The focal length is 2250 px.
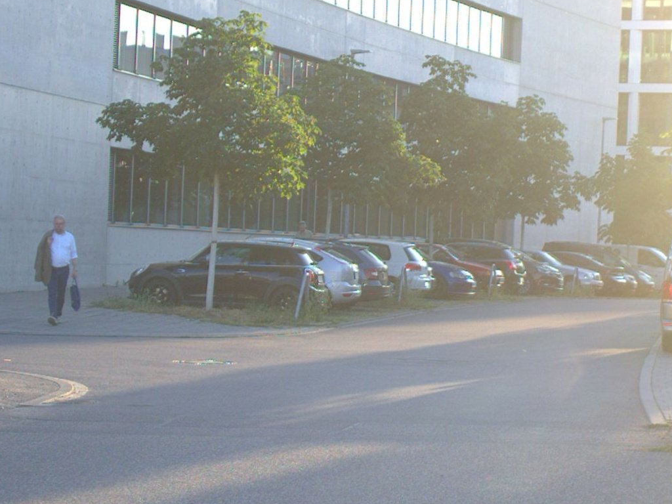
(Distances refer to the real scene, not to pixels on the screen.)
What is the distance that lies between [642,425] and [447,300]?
100 ft

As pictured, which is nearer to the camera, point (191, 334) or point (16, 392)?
point (16, 392)

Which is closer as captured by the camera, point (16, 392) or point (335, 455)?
point (335, 455)

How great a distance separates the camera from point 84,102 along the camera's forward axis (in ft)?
160

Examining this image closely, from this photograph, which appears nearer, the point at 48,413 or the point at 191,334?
the point at 48,413

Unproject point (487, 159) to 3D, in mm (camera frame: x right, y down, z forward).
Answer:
(4079, -2462, 60492)

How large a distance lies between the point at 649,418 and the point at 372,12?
4929 cm

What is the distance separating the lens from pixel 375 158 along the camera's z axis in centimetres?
5054

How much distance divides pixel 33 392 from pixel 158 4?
30956 mm

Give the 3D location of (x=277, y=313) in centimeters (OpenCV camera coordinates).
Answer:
(-107, 113, 4132)

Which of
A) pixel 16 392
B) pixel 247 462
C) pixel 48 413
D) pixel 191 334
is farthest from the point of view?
pixel 191 334

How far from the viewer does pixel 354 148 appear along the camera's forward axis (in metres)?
50.5

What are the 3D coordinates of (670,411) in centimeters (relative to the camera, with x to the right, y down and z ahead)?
(333, 158, 2230)

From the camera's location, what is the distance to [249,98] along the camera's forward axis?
40.7 metres

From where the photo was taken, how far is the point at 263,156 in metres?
41.6

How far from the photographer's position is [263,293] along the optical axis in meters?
42.9

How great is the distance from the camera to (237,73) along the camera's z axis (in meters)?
41.0

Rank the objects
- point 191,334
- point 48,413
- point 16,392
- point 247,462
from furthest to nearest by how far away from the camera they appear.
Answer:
point 191,334, point 16,392, point 48,413, point 247,462

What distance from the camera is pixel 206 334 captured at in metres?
36.8

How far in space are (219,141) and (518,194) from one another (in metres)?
31.4

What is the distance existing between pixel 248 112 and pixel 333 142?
6.49 ft

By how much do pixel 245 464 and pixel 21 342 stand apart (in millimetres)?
16951

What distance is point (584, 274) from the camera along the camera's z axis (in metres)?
72.7
